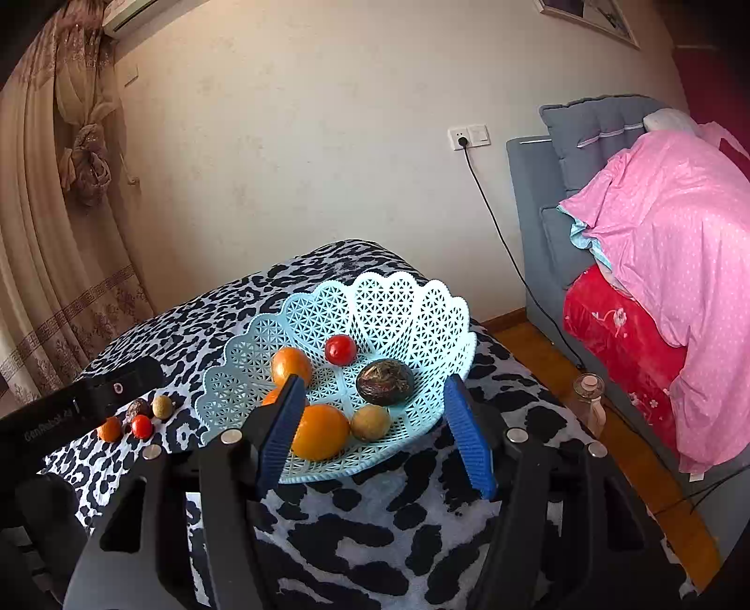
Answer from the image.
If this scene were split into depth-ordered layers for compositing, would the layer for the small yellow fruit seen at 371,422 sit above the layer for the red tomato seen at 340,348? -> Yes
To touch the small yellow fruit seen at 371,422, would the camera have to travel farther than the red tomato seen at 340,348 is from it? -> No
